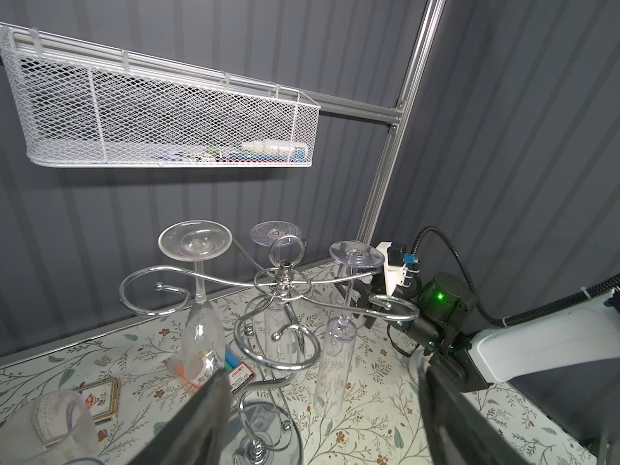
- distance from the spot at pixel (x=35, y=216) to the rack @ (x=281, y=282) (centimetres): 44
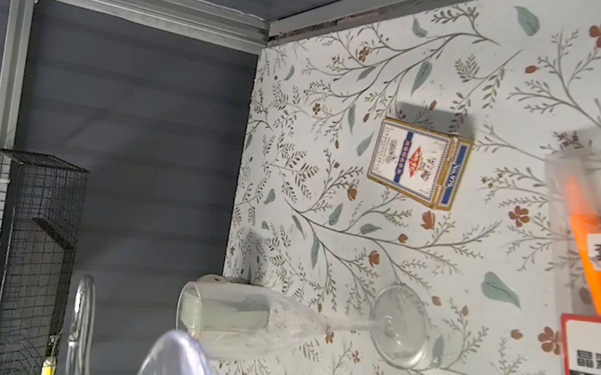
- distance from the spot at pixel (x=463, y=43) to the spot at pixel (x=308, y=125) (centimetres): 23
